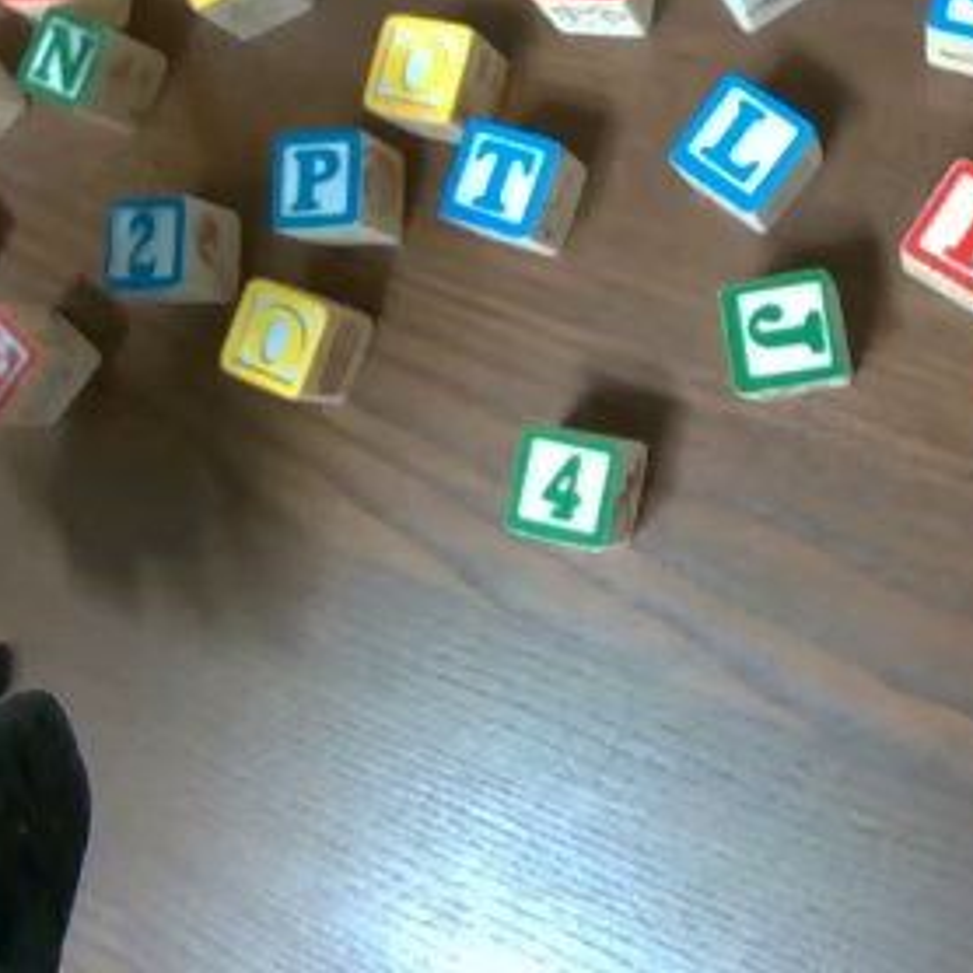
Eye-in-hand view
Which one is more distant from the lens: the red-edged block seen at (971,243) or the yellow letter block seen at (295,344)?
yellow letter block
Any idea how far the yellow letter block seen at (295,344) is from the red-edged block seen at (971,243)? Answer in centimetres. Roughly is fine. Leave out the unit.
20
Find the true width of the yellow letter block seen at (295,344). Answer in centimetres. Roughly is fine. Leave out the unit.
4
